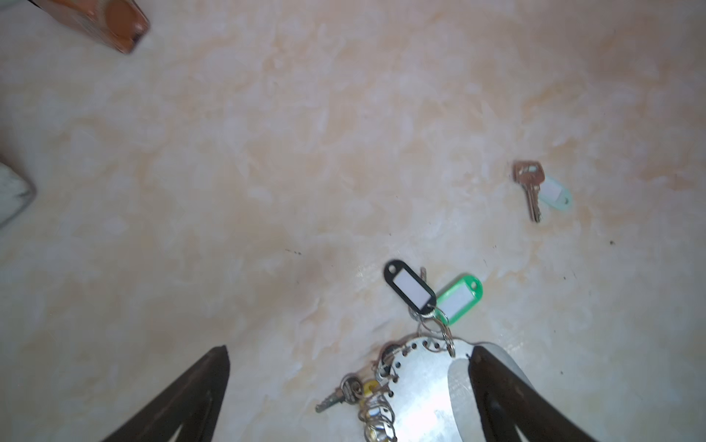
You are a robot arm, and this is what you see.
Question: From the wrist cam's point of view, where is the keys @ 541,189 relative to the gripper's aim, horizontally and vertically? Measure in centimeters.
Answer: right: 18.0 centimeters, up: 0.8 centimeters

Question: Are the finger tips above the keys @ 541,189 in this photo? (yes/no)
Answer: no

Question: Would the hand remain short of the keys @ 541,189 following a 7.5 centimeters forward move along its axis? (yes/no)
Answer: yes

